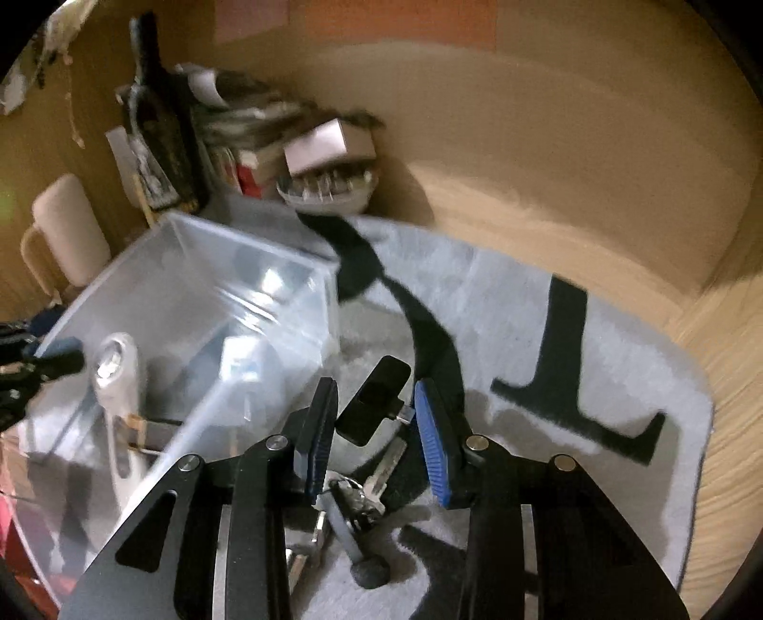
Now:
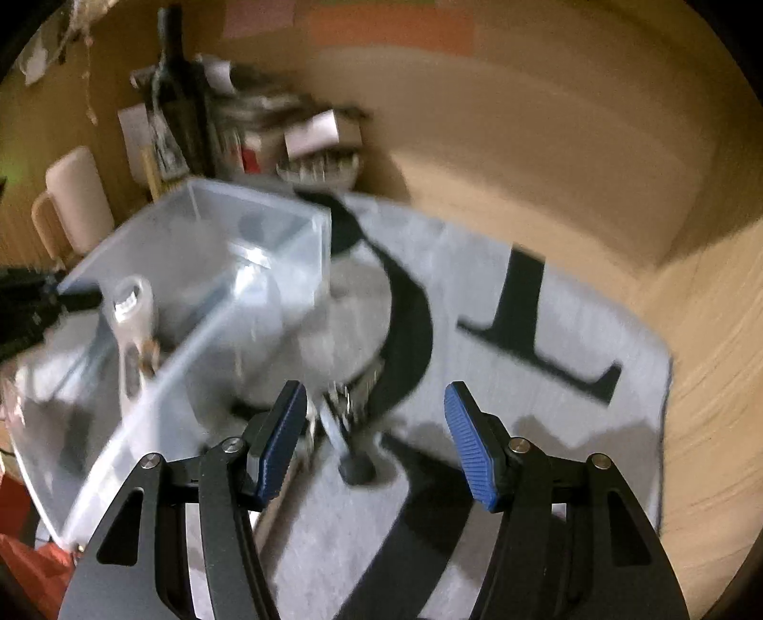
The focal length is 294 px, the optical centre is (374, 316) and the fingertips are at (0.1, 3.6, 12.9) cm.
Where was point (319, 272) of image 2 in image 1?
[325, 330]
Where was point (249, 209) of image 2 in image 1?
[237, 249]
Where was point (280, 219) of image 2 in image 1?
[273, 263]
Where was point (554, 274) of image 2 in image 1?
[598, 310]
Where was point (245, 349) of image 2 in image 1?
[242, 426]
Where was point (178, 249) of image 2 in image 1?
[165, 295]
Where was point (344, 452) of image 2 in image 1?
[355, 553]
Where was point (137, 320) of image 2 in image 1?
[120, 385]
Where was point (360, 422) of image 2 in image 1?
[376, 516]
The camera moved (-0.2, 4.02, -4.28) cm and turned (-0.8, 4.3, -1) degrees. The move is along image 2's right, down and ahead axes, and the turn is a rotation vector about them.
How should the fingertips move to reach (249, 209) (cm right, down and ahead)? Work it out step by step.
Match in image 1: (237, 249)
Lens distortion: too large to triangulate
Depth ~ 20.9 cm
Right of the camera ~ -10.0 cm
Down from the camera ~ -8.6 cm
Offset = (right, down, depth) - fingertips = (-10.0, -8.6, 20.9) - (0.1, 3.6, 12.9) = (-10.1, -12.2, 8.0) cm
Between the fingers? no
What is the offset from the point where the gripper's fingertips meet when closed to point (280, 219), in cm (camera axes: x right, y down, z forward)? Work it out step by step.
Match in image 1: (273, 263)
Lens distortion: too large to triangulate
Depth ~ 20.4 cm
Right of the camera ~ -7.0 cm
Down from the camera ~ -7.3 cm
Offset = (right, down, depth) - fingertips = (-7.0, -7.3, 20.4) - (0.1, 3.6, 12.9) = (-7.1, -10.9, 7.5) cm
Between the fingers? no
